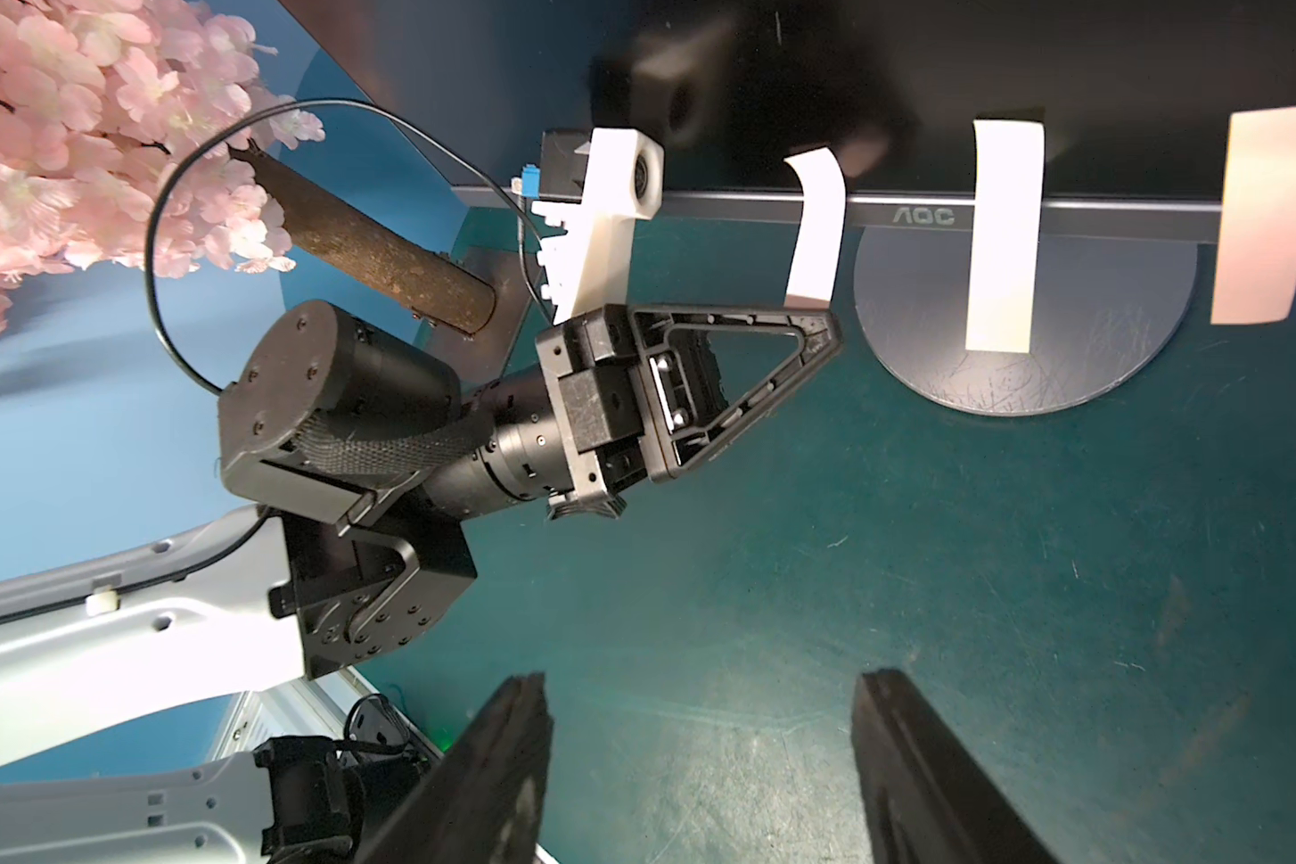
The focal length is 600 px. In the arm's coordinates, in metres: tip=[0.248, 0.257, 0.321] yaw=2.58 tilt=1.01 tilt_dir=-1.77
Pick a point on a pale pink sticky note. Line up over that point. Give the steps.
Pale pink sticky note: at (1279, 142)
Where the gripper would land: (961, 696)
Offset right in the picture ≈ 0.129 m
Offset up in the picture ≈ 0.126 m
Picture right, in the arm's axes = (cos(yaw), sin(yaw)) = (cos(2.58), sin(2.58)) = (-0.846, 0.533)
Picture up, in the arm's axes = (-sin(yaw), cos(yaw)) = (-0.533, -0.846)
Move = offset right × picture right + offset up × picture up = 0.129 × (-0.846, 0.533) + 0.126 × (-0.533, -0.846) = (-0.176, -0.038) m
Goal = tip + move = (0.248, 0.257) + (-0.176, -0.038) = (0.072, 0.219) m
Length of the move = √((-0.176)² + (-0.038)²) = 0.180 m
Lined up to begin with (within 0.02 m)? 0.180 ≥ 0.02, so no
